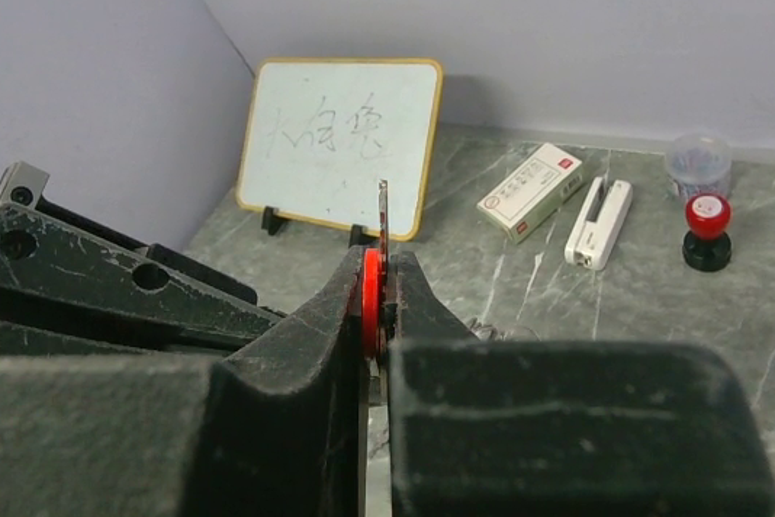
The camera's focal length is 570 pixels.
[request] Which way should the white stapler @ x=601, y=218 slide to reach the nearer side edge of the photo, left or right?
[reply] right
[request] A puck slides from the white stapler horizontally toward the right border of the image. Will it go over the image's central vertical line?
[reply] no
